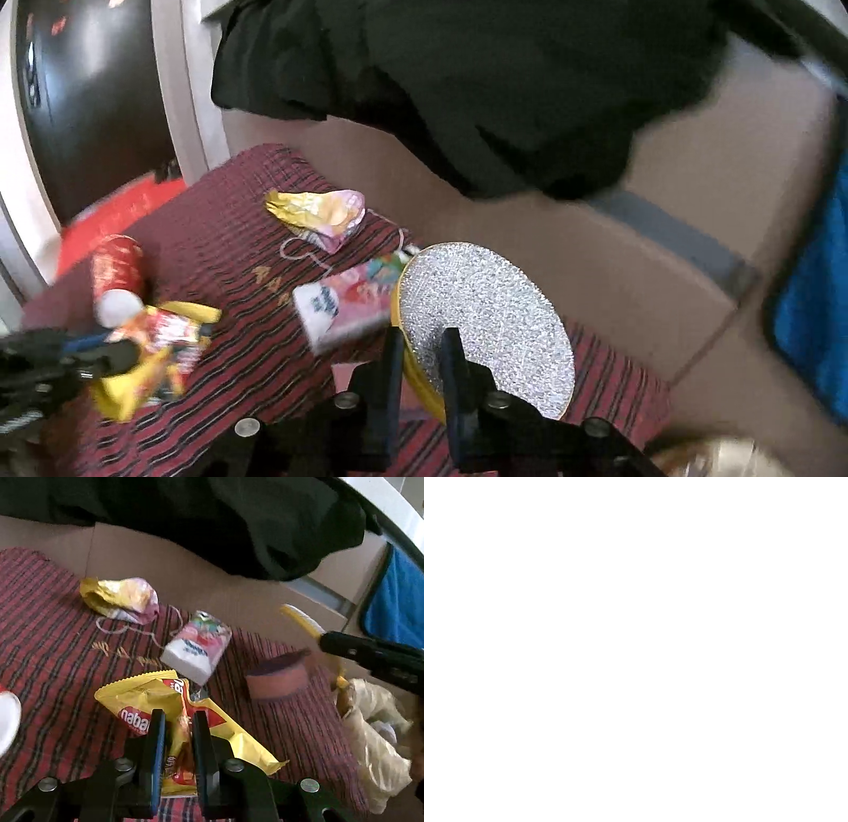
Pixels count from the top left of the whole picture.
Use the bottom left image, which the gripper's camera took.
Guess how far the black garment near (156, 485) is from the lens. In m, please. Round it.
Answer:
about 0.25 m
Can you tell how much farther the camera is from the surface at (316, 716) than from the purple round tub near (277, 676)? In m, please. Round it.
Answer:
about 0.05 m
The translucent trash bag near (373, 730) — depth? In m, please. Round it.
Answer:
about 0.30 m
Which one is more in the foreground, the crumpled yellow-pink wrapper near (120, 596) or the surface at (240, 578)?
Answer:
the crumpled yellow-pink wrapper near (120, 596)
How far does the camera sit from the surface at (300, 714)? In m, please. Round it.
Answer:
about 0.29 m
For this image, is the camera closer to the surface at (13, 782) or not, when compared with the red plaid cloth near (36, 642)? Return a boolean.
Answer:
true
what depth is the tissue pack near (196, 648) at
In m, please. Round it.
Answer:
about 0.27 m
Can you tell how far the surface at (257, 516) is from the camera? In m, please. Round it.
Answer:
about 0.26 m
